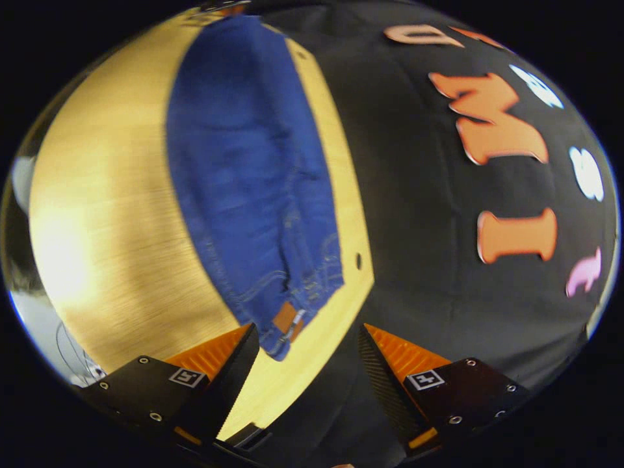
viewer distance to the point at (x=242, y=129) - 0.242 m
measured depth of the point at (x=274, y=311) - 0.263 m
the point at (x=140, y=238) z-depth - 0.134 m
camera proximity the point at (x=262, y=151) vs the point at (x=320, y=207) - the point at (x=262, y=151)
the point at (x=474, y=160) z distance from camera - 0.439 m
the point at (x=319, y=117) distance to camera - 0.499 m
direct distance the point at (x=319, y=117)–the point at (x=474, y=160) - 0.477 m
